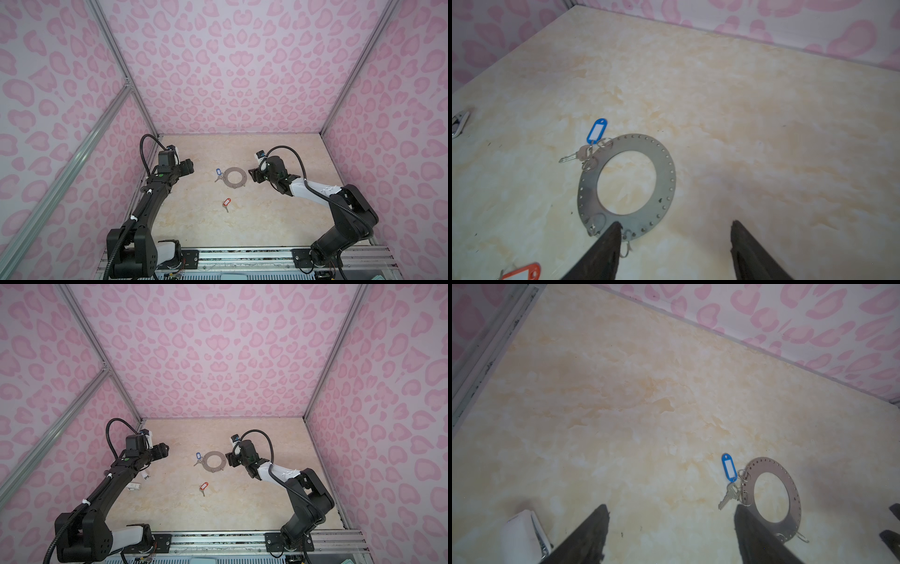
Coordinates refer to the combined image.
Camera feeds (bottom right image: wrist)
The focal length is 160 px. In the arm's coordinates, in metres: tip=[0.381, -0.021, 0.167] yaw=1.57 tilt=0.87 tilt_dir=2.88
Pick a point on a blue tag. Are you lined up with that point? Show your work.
Blue tag: at (729, 466)
Going straight down, the gripper lands at: (637, 499)
Gap right in the picture ≈ 0.165 m
Gap up in the picture ≈ 0.047 m
Picture right, in the arm's axes = (cos(yaw), sin(yaw)) = (cos(1.57), sin(1.57)) = (0.001, 1.000)
Picture up, in the arm's axes = (-sin(yaw), cos(yaw)) = (-1.000, 0.001)
Move = gap right · picture right + gap up · picture up = 0.165 · (0.001, 1.000) + 0.047 · (-1.000, 0.001) = (-0.047, 0.165) m
Goal = tip + move = (0.381, -0.021) + (-0.047, 0.165) = (0.334, 0.144) m
Length of the move = √((-0.047)² + 0.165²) = 0.172 m
Lined up (within 0.02 m)? 0.172 ≥ 0.02, so no
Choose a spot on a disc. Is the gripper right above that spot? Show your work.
Disc: at (795, 502)
Going straight down, the gripper lands at: (637, 499)
Gap right in the picture ≈ 0.313 m
Gap up in the picture ≈ -0.016 m
Picture right, in the arm's axes = (cos(yaw), sin(yaw)) = (cos(1.57), sin(1.57)) = (0.001, 1.000)
Picture up, in the arm's axes = (-sin(yaw), cos(yaw)) = (-1.000, 0.001)
Move = gap right · picture right + gap up · picture up = 0.313 · (0.001, 1.000) + (-0.016) · (-1.000, 0.001) = (0.016, 0.313) m
Goal = tip + move = (0.381, -0.021) + (0.016, 0.313) = (0.397, 0.292) m
Length of the move = √(0.016² + 0.313²) = 0.313 m
Lined up (within 0.02 m)? 0.313 ≥ 0.02, so no
